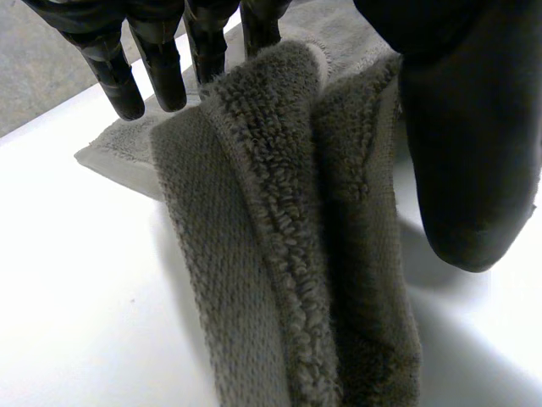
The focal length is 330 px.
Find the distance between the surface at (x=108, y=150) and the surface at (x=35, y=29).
About 44.4 cm.
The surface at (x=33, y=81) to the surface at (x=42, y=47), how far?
About 6.0 cm.
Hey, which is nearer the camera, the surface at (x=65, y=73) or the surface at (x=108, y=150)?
The surface at (x=108, y=150).
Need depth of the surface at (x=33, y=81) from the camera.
About 56.9 cm.
